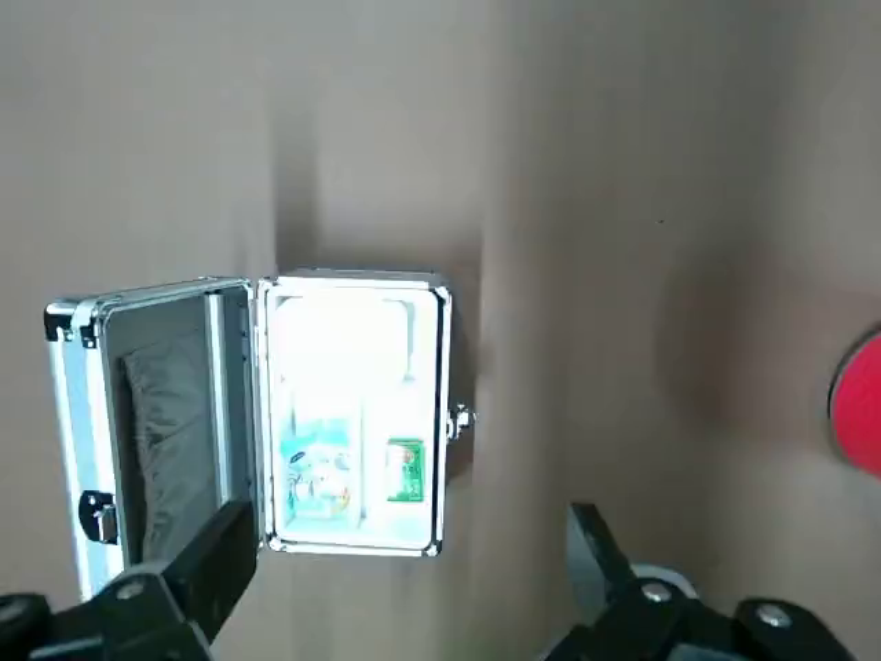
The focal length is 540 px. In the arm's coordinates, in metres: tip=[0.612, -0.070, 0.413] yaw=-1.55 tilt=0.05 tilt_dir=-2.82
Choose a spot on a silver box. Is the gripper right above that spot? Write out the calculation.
Silver box: pixel (289, 393)
Where the gripper would land: (434, 335)
Offset right in the picture: about -0.133 m
Offset up in the picture: about -0.055 m
Picture right, in the arm's axes = (cos(yaw), sin(yaw)) = (cos(-1.55), sin(-1.55)) = (0.021, -1.000)
Picture up, in the arm's axes = (-sin(yaw), cos(yaw)) = (1.000, 0.021)
Move = offset right * picture right + offset up * picture up = -0.133 * (0.021, -1.000) + (-0.055) * (1.000, 0.021) = (-0.058, 0.132) m
Target = tip + move = (0.612, -0.070) + (-0.058, 0.132) = (0.554, 0.062) m
Distance to move = sqrt((-0.058)^2 + 0.132^2) = 0.144 m
Lined up (within 0.02 m)? 0.144 >= 0.02, so no
